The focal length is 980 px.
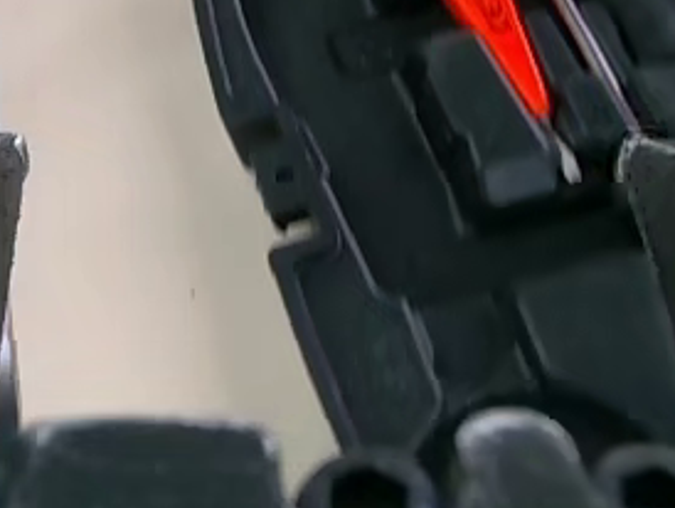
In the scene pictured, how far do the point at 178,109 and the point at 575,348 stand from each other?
0.112m

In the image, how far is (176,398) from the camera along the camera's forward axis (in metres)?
0.213

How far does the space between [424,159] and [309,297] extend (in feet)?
0.176

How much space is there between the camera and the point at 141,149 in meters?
0.243

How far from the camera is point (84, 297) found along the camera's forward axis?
224mm

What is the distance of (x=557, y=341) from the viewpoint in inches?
8.23

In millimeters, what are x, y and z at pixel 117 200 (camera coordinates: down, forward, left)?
(-13, 236, 53)

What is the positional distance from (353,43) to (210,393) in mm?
104

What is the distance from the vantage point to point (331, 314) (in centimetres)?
21.1

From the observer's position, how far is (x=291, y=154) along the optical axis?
228 mm

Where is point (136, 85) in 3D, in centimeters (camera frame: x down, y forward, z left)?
(-4.4, 25.2, 5.2)

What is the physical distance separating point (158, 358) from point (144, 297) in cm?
1.6

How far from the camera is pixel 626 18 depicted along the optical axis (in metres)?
0.257

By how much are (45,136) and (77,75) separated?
20mm

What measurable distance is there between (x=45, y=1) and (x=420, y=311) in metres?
0.140

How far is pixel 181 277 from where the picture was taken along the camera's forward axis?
22.6cm

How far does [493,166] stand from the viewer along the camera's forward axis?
231mm

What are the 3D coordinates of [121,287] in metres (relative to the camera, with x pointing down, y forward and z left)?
(0.008, 0.225, 0.049)
